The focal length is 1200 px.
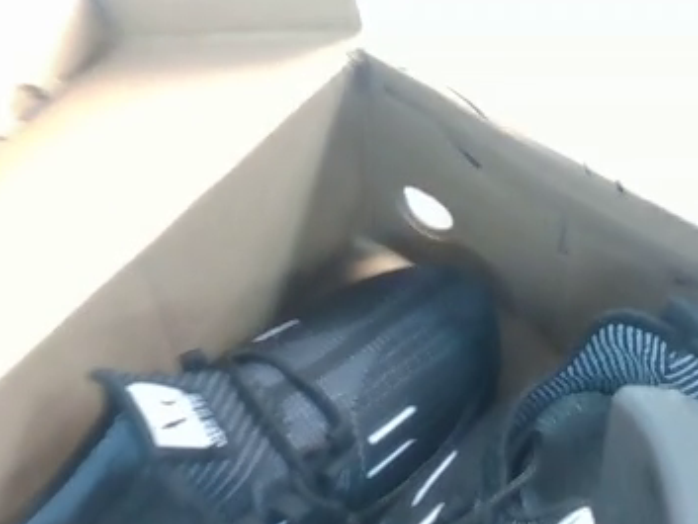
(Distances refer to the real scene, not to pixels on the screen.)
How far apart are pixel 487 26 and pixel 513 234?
204mm

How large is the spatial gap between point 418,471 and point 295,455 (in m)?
0.069

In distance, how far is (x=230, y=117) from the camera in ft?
1.582

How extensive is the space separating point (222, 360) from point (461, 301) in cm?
10.7

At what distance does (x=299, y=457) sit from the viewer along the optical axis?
17.32 inches

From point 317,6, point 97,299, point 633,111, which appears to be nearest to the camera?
point 97,299

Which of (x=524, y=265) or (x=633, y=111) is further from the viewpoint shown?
(x=633, y=111)

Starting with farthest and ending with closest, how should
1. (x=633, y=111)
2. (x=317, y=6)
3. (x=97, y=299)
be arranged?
(x=633, y=111) > (x=317, y=6) > (x=97, y=299)

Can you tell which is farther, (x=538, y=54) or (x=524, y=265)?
(x=538, y=54)

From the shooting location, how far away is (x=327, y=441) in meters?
0.452

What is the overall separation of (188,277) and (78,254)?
4.5cm

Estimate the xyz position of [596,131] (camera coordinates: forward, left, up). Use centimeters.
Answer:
(62.0, -12.4, 6.6)

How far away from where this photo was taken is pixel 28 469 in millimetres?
440

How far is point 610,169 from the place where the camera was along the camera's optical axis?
44.1 centimetres

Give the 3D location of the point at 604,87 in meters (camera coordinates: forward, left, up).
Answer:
(0.636, -0.131, 0.091)

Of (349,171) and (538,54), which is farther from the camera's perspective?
(538,54)

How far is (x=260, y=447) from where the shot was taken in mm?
435

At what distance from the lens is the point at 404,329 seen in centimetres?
49.1

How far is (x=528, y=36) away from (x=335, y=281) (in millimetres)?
192

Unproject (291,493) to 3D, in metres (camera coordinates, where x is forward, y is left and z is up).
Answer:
(0.435, 0.021, -0.084)

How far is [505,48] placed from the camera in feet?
2.146

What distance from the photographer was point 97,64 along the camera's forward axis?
582 mm

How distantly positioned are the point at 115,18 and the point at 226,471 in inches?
10.56
